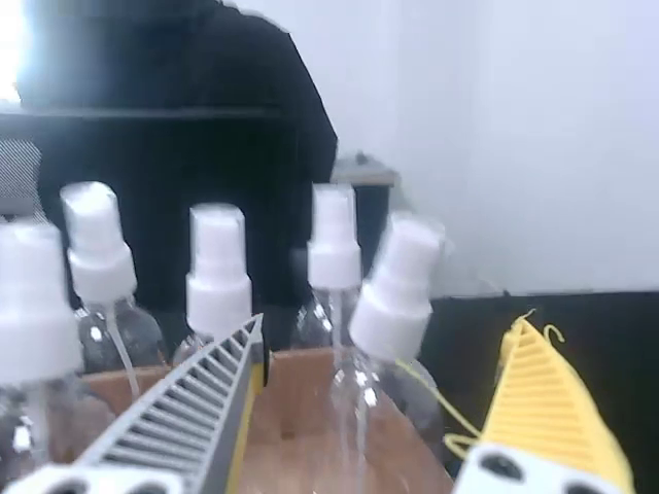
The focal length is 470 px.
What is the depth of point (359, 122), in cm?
181.3
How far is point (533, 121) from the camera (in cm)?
126.4
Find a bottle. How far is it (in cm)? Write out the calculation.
Pixel: (218, 280)
Endpoints: (186, 282), (251, 290)
Size in pixels = sqrt((251 - 186)^2 + (290 - 282)^2) = 65 px
Actual size: about 2.3 cm
Depth = focal length * actual size / size in pixels = 470 * 2.3 / 65 = 16.6 cm
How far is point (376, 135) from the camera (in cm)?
178.6
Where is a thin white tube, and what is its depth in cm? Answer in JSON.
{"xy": [110, 313], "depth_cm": 20.2}
